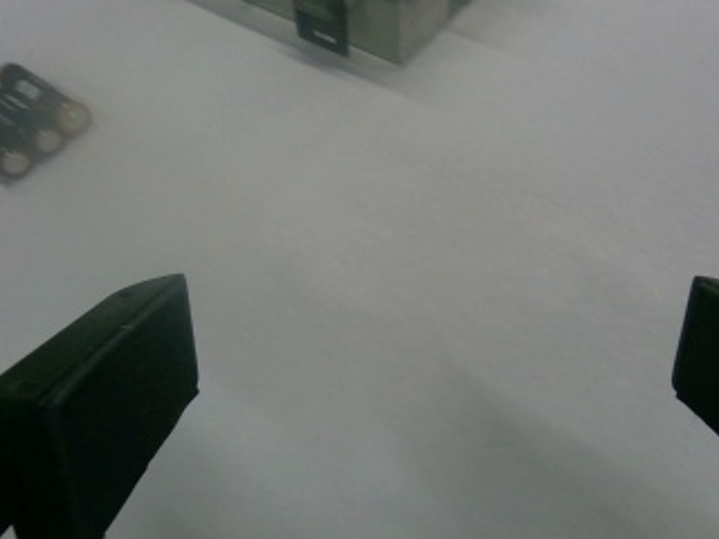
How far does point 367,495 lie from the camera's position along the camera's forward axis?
13.5 cm

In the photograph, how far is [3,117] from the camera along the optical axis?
208 millimetres

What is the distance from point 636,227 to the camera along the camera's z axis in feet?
0.54

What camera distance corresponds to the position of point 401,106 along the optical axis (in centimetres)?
20.5

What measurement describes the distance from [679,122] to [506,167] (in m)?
0.07

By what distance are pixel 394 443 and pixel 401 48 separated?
0.515 ft

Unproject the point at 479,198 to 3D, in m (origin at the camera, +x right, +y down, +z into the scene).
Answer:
(0.045, -0.026, 0.179)

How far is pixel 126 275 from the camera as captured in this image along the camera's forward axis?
0.18m

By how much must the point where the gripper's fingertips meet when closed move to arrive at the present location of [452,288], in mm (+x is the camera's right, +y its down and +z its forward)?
(16, 0, 50)

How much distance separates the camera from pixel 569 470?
0.13 metres

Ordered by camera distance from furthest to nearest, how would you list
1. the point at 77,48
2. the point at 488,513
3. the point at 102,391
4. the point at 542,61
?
1. the point at 77,48
2. the point at 542,61
3. the point at 488,513
4. the point at 102,391

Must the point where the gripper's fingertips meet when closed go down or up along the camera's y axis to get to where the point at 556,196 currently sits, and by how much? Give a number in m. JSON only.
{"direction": "up", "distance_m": 0.033}

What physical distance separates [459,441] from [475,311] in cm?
4.1

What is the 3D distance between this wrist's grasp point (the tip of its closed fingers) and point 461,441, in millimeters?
53

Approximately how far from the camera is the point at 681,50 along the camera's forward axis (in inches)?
8.02

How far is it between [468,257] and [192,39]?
0.586 feet

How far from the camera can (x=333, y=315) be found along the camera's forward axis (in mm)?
162

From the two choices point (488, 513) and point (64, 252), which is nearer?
point (488, 513)

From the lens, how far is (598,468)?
5.15 inches

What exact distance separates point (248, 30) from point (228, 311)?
0.496ft

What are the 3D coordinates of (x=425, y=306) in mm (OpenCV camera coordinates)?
(22, 12, 160)

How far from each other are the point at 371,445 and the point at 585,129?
0.477 feet

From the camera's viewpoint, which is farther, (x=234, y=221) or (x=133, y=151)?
(x=133, y=151)

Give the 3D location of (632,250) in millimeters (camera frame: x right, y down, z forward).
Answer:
(93, -7, 161)

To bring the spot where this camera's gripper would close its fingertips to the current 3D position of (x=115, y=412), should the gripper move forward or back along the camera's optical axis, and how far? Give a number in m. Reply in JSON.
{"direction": "back", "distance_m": 0.043}

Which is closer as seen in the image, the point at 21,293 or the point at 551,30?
the point at 21,293

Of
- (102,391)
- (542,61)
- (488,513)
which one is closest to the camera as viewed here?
(102,391)
